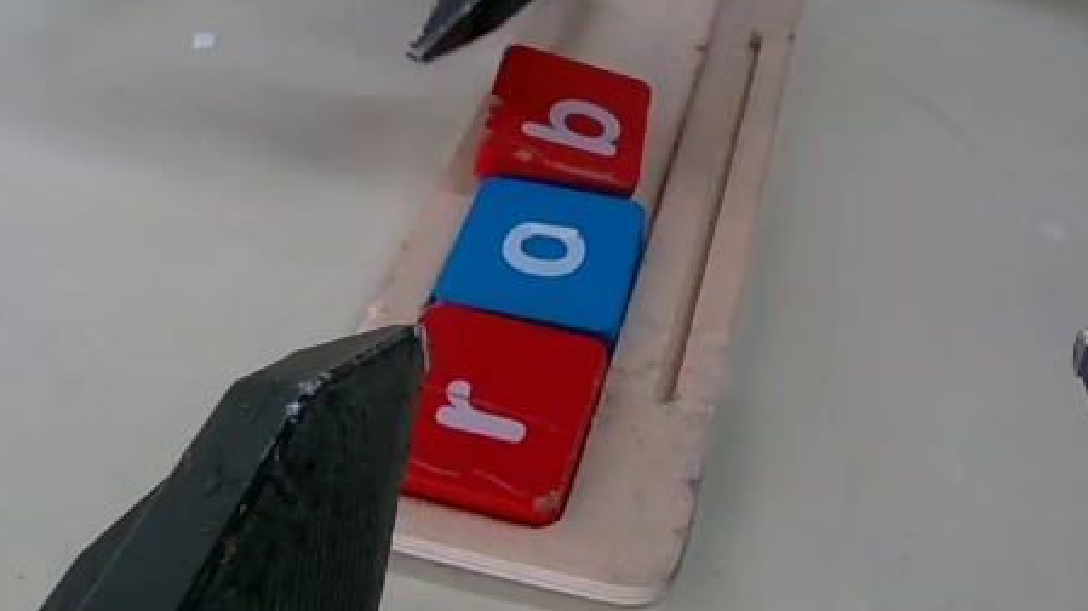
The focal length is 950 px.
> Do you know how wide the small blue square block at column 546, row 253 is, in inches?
Width-wise, the small blue square block at column 546, row 253 comes in at 1.2 in.
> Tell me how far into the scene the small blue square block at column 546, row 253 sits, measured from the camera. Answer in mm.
The small blue square block at column 546, row 253 sits 165 mm from the camera.
